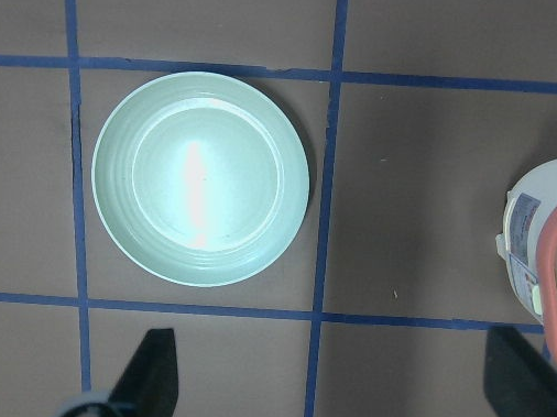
Prompt: For this image, determine the depth of the point at column 3, row 175.
A. 19.7 in
B. 78.3 in
C. 39.3 in
Response: A.

Prompt: Estimate the distance between the camera and the point at column 404, row 7.
A. 18.2 in
B. 10.9 in
Response: A.

Prompt: More than 9 in between the camera and the point at column 328, row 283?
A. No
B. Yes
Response: B.

Prompt: In this picture, how far from the camera is the point at column 466, row 223?
A. 41.0 in
B. 19.3 in
Response: B.

